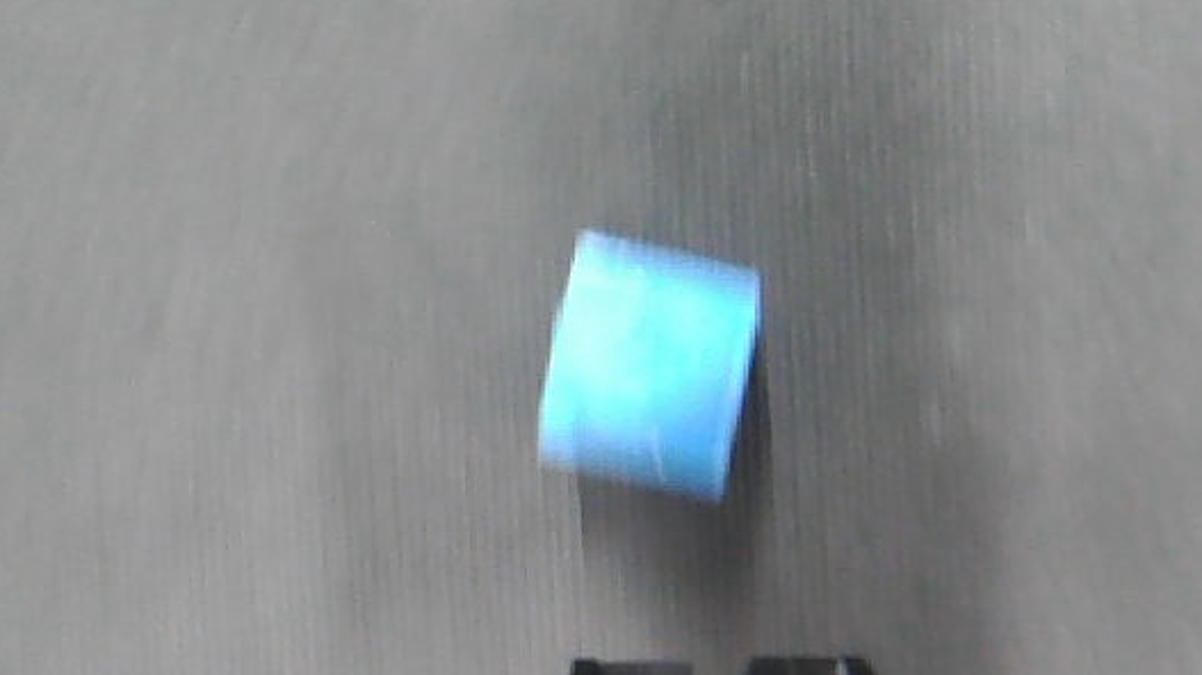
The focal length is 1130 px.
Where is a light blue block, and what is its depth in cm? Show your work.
Location: (655, 334)
Endpoints: (552, 344), (744, 386)
Span in the image = sqrt((744 - 552)**2 + (386 - 344)**2) = 197 px
Real span ~ 3.4 cm
Depth = focal length * real span / span in the image = 1130 * 3.4 / 197 = 19.5 cm
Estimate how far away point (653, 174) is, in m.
0.212
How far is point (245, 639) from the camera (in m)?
0.217
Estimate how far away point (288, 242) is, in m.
0.215
